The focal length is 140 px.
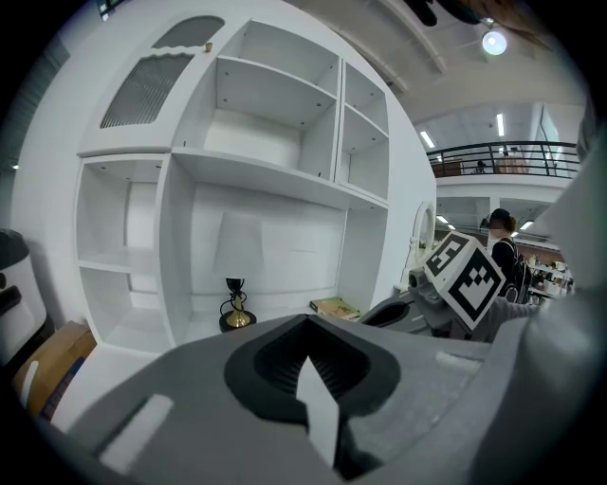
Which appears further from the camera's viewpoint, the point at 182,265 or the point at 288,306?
the point at 288,306

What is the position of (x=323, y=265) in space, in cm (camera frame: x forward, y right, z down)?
(71.8, 9.4, 10.6)

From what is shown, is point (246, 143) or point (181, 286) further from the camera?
point (246, 143)

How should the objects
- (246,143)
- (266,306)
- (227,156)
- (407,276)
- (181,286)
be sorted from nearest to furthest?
(227,156) → (181,286) → (246,143) → (266,306) → (407,276)

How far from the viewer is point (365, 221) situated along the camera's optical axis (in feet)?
2.006

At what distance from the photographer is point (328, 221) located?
2.270ft

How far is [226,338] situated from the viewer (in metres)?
0.060

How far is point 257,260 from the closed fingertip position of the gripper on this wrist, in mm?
320

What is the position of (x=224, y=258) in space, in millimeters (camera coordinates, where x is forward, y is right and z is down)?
(346, -213, 35)

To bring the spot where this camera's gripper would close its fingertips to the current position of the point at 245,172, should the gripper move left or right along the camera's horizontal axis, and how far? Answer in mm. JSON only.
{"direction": "left", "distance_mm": 163}

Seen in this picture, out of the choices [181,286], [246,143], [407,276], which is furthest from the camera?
[407,276]

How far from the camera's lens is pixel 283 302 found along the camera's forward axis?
2.032ft

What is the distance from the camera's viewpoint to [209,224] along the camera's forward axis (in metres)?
0.460

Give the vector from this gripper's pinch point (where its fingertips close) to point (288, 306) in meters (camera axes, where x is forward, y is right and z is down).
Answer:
(0.525, -0.085, 0.235)

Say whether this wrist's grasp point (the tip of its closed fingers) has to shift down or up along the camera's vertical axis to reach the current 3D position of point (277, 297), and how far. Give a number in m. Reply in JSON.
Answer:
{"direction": "down", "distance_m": 0.182}

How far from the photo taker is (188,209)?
0.376m

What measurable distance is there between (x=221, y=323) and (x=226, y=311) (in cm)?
9.6

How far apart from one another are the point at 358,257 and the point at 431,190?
1625 millimetres

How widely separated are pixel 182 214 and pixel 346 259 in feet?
2.280

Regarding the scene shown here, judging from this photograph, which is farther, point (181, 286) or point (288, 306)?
point (288, 306)

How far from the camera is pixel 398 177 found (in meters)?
0.933

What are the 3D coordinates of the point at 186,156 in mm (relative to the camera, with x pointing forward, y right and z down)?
(222, -253, -188)

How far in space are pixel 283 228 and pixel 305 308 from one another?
39.3 cm

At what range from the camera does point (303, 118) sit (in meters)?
0.458

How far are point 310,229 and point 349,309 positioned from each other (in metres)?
0.420

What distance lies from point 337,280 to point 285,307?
311 mm

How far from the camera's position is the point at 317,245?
26.89 inches
